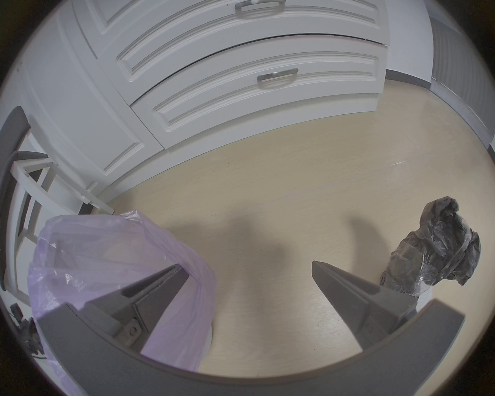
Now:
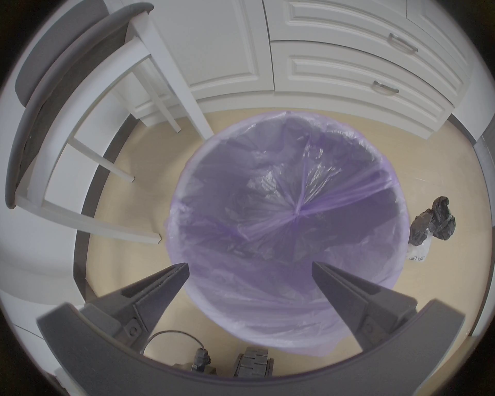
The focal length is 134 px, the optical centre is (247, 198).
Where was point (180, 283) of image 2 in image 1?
on the gripper
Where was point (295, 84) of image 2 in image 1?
[177, 134]
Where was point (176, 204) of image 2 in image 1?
moved
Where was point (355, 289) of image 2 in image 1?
on the gripper
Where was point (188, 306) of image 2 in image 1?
out of view
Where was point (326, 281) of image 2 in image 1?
on the gripper
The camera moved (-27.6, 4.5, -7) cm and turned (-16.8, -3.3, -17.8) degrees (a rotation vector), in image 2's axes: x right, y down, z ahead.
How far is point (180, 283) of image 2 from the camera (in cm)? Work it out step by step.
In image 1: it moves with the camera, so can't triangulate
Depth: about 7.5 cm
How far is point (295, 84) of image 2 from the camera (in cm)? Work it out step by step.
In image 1: (177, 134)
Lens distortion: too large to triangulate
Depth: about 35.9 cm
